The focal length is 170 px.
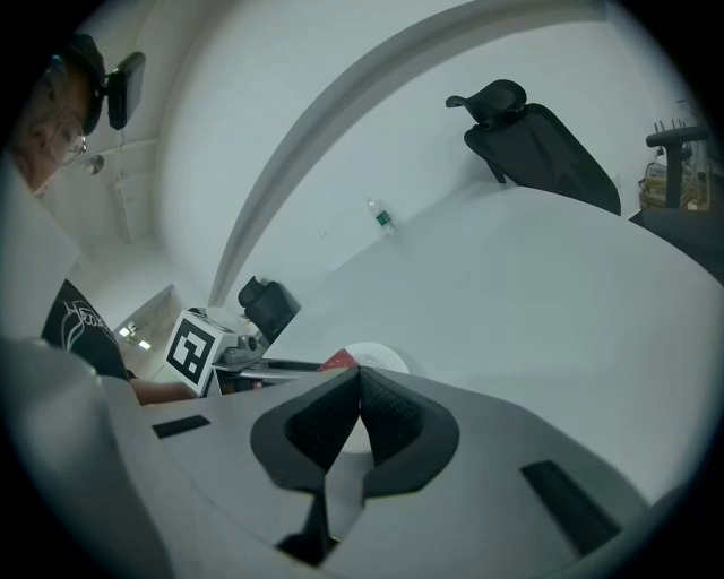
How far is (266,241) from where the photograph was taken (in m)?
1.21

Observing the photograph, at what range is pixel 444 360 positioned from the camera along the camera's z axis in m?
0.15

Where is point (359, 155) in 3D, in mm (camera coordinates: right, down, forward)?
(-14, -673, 738)

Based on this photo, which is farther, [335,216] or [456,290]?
[335,216]

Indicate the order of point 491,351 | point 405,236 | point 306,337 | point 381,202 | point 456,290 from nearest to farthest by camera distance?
1. point 491,351
2. point 456,290
3. point 306,337
4. point 405,236
5. point 381,202

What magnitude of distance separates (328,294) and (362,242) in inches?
17.82

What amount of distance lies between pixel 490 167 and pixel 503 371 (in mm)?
608

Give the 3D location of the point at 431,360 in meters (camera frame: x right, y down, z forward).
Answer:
(0.072, 0.075, 0.163)

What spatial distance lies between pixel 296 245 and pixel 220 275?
3.779 feet

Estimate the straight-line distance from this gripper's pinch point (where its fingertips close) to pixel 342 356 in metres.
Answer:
0.09

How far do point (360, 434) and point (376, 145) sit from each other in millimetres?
1013

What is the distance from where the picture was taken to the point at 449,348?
158 millimetres

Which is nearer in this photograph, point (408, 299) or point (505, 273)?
point (505, 273)

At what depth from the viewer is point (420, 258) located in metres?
0.39

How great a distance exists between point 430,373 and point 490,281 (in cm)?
13.7

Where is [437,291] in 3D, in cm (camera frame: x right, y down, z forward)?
(11.5, 0.5, 24.8)

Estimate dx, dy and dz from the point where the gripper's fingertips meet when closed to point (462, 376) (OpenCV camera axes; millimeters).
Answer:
(95, 24, 21)

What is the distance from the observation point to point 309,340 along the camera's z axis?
0.44m

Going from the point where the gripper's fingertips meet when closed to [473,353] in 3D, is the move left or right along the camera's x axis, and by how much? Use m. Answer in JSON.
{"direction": "right", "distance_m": 0.110}

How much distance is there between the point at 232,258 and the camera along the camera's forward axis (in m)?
1.42

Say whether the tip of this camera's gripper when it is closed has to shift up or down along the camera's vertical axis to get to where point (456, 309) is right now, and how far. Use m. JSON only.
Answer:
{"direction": "up", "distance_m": 0.027}

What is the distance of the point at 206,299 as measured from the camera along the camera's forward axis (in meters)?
1.88

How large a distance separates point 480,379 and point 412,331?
4.32 inches

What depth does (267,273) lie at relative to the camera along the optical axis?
141.8 cm

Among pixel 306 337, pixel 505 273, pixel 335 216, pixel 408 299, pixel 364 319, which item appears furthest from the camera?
pixel 335 216

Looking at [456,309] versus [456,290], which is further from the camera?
[456,290]

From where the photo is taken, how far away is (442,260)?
307 mm
